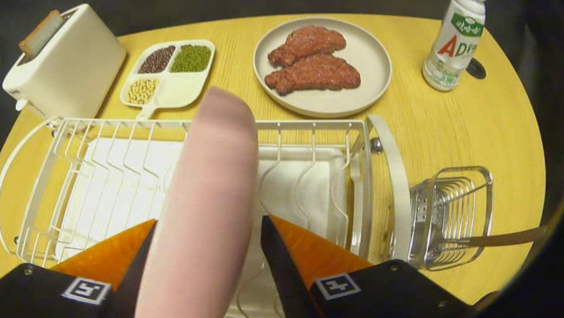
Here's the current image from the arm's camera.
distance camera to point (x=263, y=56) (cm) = 36.5
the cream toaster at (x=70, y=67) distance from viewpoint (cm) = 27.1
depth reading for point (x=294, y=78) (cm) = 33.1
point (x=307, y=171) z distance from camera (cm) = 28.4
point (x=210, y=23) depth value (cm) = 43.9
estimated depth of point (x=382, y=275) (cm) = 8.3
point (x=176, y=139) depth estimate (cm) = 31.7
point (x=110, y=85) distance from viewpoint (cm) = 37.8
